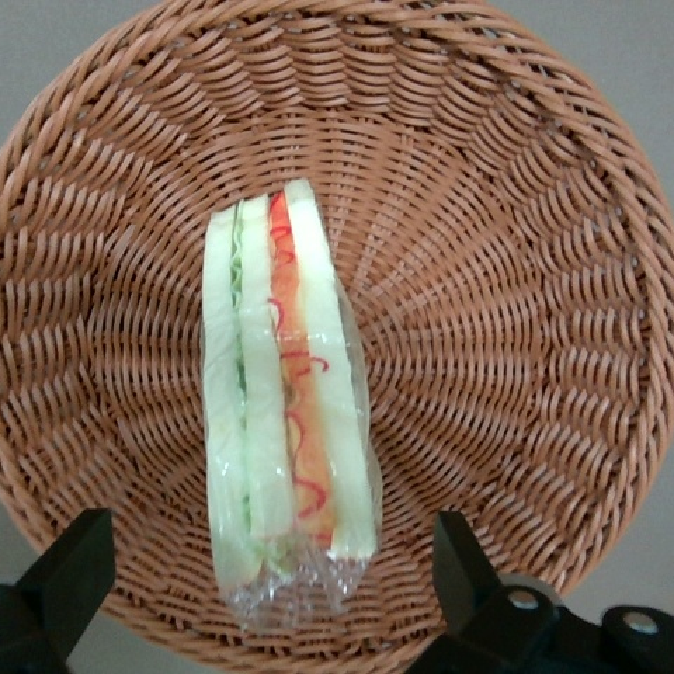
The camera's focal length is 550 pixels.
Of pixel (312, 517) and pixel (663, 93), pixel (663, 93) is lower.
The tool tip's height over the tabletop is 117 millimetres.
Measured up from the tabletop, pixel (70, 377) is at 20 millimetres.
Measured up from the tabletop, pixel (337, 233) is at 16 millimetres.
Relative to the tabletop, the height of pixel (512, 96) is 50 millimetres.
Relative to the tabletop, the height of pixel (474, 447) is 17 millimetres.
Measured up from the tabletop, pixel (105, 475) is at 21 millimetres.
